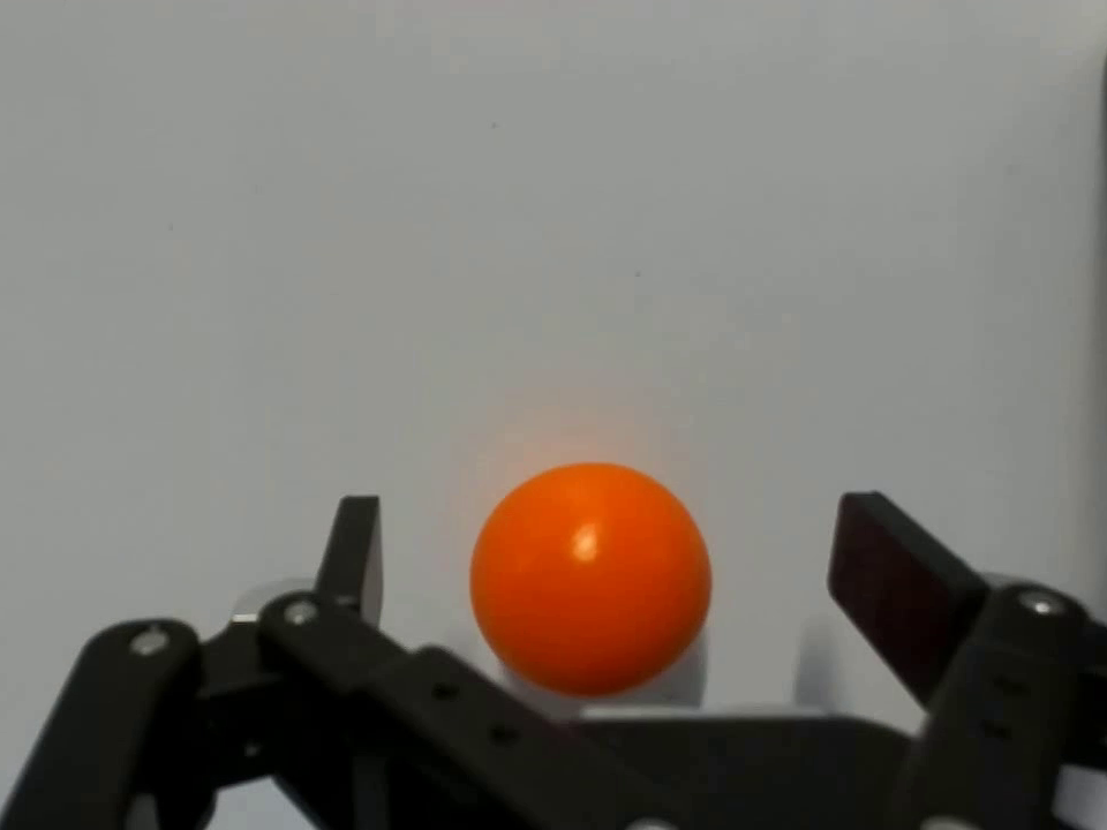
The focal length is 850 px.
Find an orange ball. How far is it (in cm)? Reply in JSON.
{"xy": [590, 566], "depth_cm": 16.5}
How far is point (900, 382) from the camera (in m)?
0.190
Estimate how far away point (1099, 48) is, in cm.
16.4
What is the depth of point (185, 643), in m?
0.107
